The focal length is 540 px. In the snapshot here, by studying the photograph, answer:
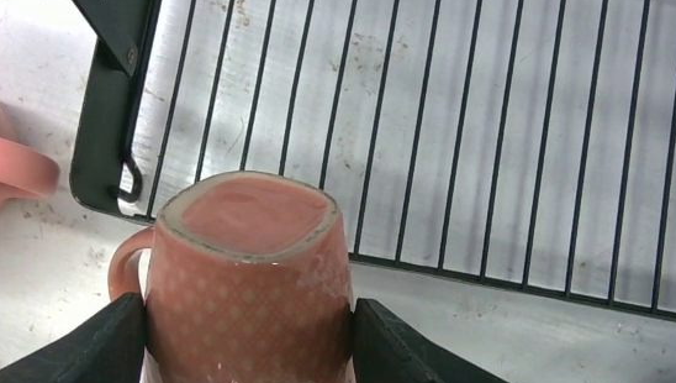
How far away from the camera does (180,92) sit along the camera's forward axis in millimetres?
250

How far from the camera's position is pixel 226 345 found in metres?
0.11

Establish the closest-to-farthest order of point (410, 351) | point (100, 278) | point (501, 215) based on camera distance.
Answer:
point (410, 351), point (100, 278), point (501, 215)

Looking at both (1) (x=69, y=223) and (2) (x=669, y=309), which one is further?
(2) (x=669, y=309)

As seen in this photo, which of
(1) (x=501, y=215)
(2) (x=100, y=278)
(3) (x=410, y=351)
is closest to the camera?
(3) (x=410, y=351)

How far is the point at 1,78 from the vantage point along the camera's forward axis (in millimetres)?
244

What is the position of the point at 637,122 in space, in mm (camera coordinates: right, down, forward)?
(135, -30, 267)

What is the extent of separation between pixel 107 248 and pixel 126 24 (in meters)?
0.10

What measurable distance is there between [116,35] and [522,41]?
0.599 feet

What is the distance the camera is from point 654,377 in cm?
25.3

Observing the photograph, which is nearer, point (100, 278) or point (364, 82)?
point (100, 278)

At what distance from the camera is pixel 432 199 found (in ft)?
0.84

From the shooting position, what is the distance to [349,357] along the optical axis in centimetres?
13.2

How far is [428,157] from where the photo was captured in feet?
0.84

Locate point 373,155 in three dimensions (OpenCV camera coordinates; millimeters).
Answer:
(15, -16, 254)

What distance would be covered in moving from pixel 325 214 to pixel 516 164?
0.15m

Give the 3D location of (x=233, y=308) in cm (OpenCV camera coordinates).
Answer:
(-2.2, 2.4, 10.9)

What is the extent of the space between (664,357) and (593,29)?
152mm

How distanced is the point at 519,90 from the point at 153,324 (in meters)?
0.21

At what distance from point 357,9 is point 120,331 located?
0.666 feet

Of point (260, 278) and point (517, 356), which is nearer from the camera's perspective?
point (260, 278)

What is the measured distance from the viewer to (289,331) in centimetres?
11.3

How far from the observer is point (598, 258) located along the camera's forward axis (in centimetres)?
25.8
